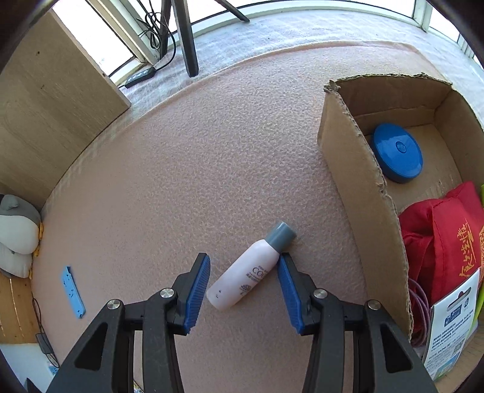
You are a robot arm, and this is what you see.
Is the white bottle less than 35 mm wide from edge to edge? Answer in JSON.
Answer: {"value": true}
Which direction, right or left, gets the white bottle over to the cardboard box @ (372, 221)? Answer in JSON.
Answer: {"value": "right"}
